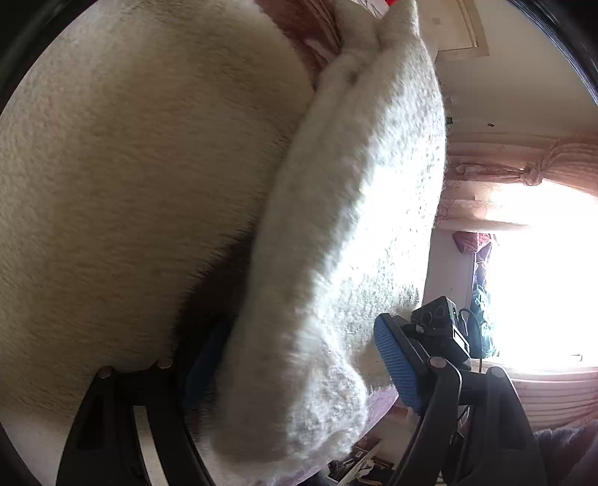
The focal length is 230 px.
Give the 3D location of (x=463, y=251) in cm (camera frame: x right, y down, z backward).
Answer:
(110.0, -3.3, -124.7)

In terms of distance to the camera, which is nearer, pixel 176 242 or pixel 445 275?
pixel 176 242

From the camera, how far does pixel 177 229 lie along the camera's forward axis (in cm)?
7.8

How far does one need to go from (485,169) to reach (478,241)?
1.689ft

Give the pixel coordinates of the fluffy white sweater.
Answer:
[336, 239]

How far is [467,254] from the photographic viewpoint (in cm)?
124.5

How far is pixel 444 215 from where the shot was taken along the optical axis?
1.307 metres

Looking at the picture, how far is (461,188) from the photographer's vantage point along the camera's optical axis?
1238mm

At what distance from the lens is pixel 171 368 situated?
7.5 cm

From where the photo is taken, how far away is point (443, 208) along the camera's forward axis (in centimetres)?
131.1

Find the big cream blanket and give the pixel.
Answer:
(131, 178)

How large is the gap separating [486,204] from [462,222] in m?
0.240

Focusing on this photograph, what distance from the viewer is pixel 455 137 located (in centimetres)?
133.0

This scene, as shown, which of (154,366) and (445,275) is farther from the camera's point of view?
(445,275)

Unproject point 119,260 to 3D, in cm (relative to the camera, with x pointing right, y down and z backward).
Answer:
(-6.4, 0.2, -6.2)

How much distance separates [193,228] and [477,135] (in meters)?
2.096

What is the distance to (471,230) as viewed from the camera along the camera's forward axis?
46.38 inches

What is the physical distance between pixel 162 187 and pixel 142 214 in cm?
1.2

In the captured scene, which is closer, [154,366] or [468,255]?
[154,366]
